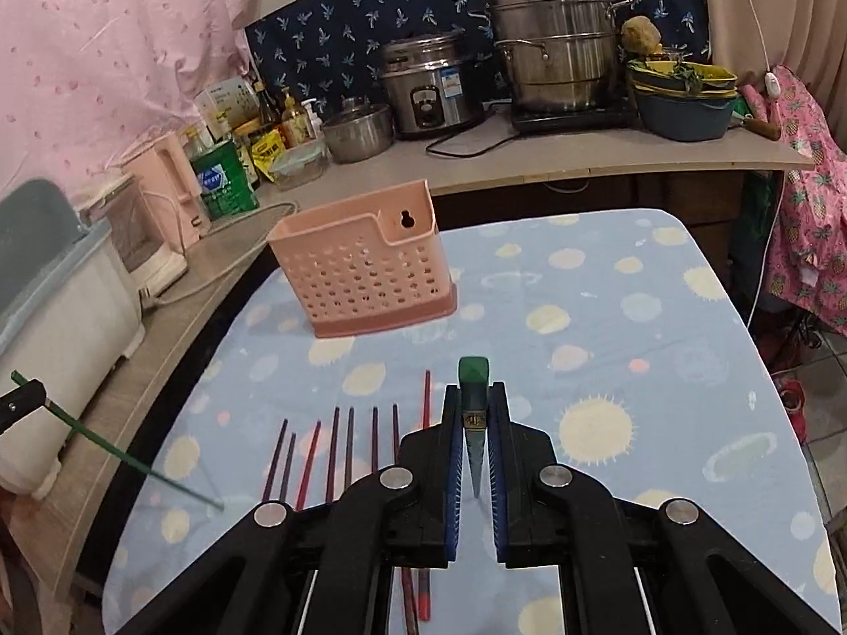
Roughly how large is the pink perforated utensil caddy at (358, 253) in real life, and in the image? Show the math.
True span ≈ 16.1 cm
Opposite edges: (344, 200), (379, 331)
Span in the image = sqrt((379 - 344)^2 + (331 - 200)^2) = 136 px
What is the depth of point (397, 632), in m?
0.21
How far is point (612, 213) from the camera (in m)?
0.59
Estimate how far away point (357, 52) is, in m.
1.08
